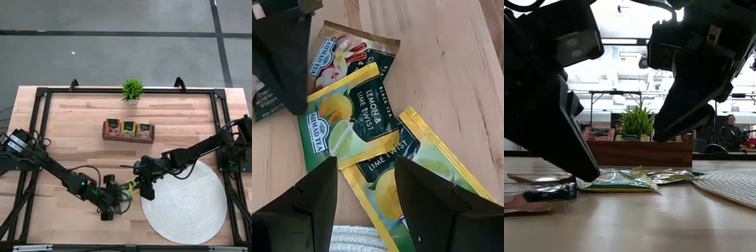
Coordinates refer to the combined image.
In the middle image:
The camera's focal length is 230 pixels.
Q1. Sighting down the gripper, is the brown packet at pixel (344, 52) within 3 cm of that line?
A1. no

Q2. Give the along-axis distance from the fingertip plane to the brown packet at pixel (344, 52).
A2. About 0.095 m, forward only.

